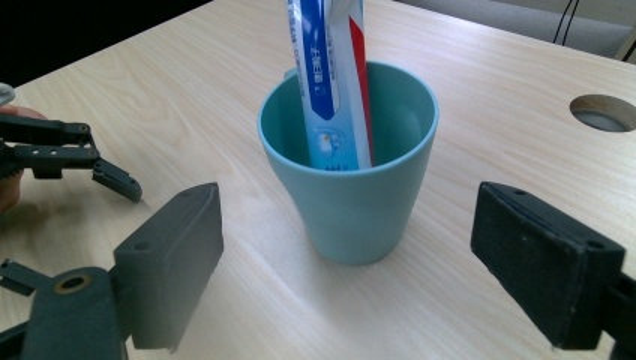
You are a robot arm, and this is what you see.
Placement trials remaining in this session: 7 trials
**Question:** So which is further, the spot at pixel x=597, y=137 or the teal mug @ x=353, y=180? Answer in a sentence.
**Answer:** It would be the spot at pixel x=597, y=137.

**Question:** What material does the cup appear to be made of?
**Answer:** The cup appears to be made of plastic.

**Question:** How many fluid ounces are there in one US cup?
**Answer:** 8 fluid ounces

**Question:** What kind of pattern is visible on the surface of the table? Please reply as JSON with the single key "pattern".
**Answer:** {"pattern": "wood grain"}

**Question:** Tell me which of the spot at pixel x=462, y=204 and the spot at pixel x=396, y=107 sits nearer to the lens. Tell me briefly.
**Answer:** Closer: the spot at pixel x=396, y=107

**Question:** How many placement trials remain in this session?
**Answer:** There are 7 placement trials remaining in this session.

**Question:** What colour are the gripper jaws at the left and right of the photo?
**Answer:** The gripper jaws are black.

